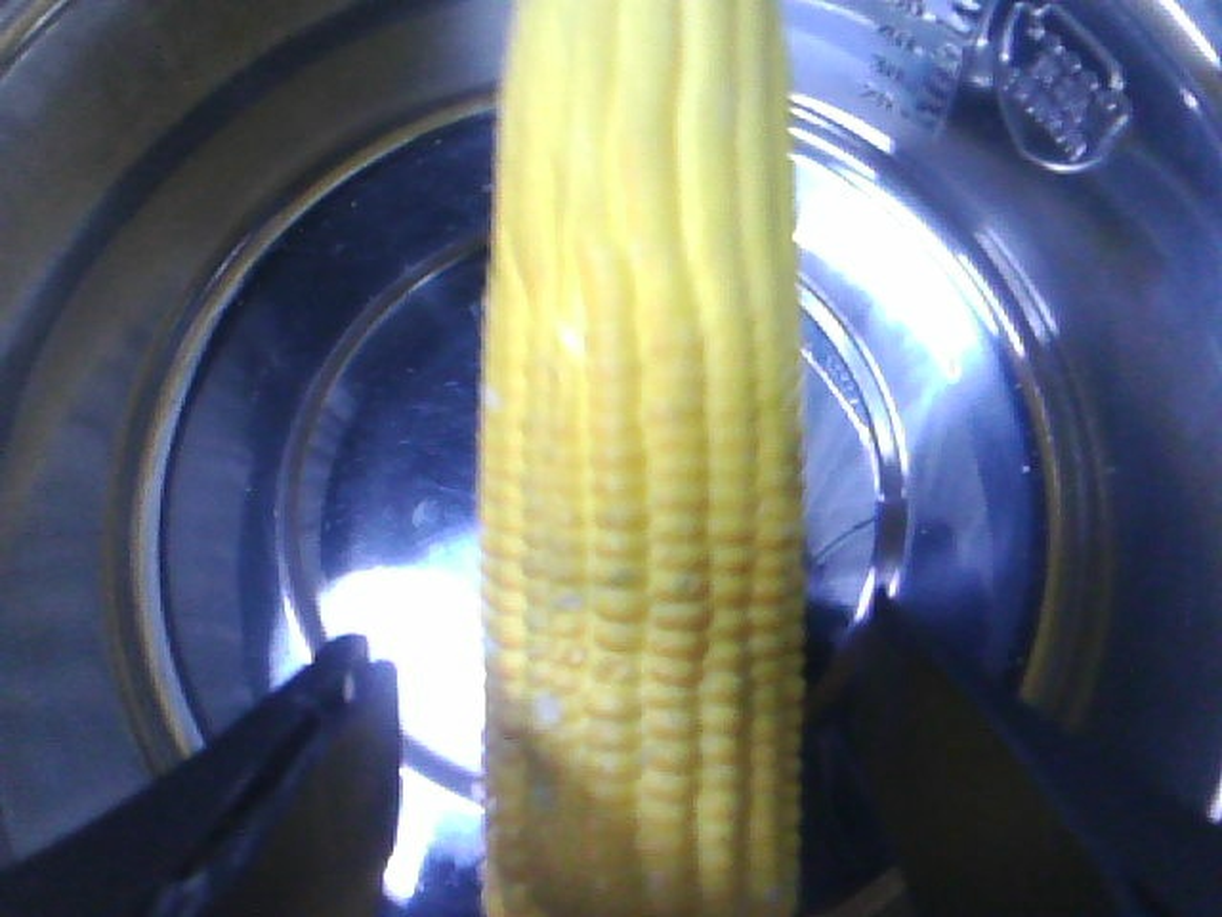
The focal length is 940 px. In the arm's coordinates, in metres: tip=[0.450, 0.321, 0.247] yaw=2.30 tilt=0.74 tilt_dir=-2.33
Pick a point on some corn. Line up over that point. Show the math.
Corn: at (642, 497)
Spot straight below the gripper: (629, 694)
Error right in the picture ≈ 0.004 m
Error up in the picture ≈ 0.021 m
Picture right, in the arm's axes = (cos(yaw), sin(yaw)) = (cos(2.30), sin(2.30)) = (-0.666, 0.746)
Picture up, in the arm's axes = (-sin(yaw), cos(yaw)) = (-0.746, -0.666)
Move = error right * picture right + error up * picture up = 0.004 * (-0.666, 0.746) + 0.021 * (-0.746, -0.666) = (-0.018, -0.011) m
Goal = tip + move = (0.450, 0.321) + (-0.018, -0.011) = (0.432, 0.310) m
Distance to move = sqrt((-0.018)^2 + (-0.011)^2) = 0.021 m
Lined up to begin with (within 0.02 m)? 0.021 >= 0.02, so no
